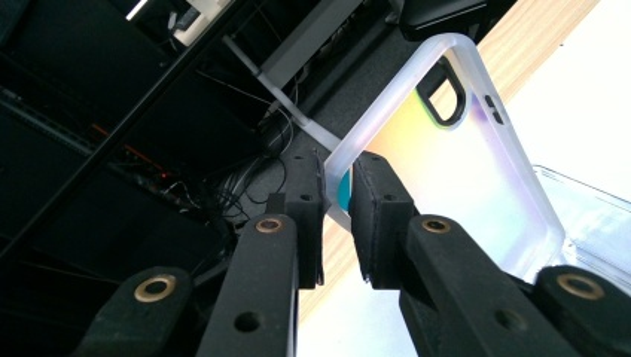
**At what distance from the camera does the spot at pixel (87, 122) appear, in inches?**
54.1

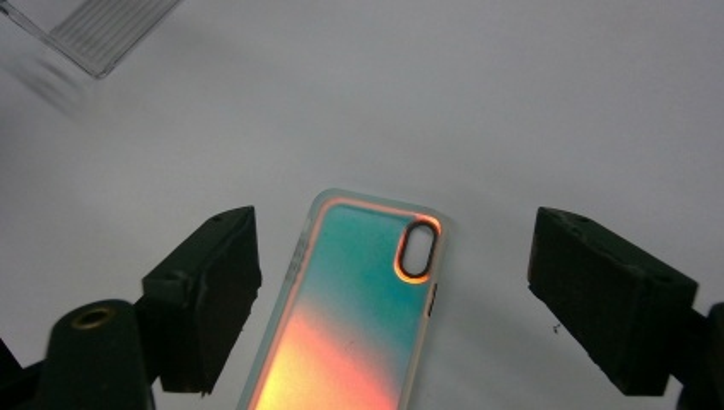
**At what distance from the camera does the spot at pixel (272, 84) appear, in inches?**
9.9

